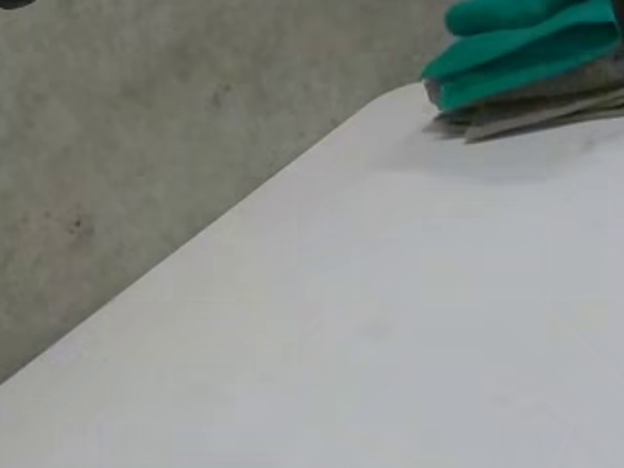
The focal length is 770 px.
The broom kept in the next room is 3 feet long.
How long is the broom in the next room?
The broom in the next room is 3 feet long.
Give the depth of the point at (374,111) relative to the camera.
about 89.4cm
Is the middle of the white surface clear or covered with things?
The middle of the white surface is clear.
Please compute the straight-line distance between the point at (566,103) and the spot near (531,37).
about 5.9cm
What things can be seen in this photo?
There is a white tabletop, a grey floor, a teal-green item that looks like a glove or folded cloth, and some flat greyish-brown layers beneath it.
what depth is the point at (286,371) at
about 45.3cm
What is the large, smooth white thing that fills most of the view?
A white tabletop
Could you estimate how far the spot near (531,37) is from the camera?
about 55.9cm
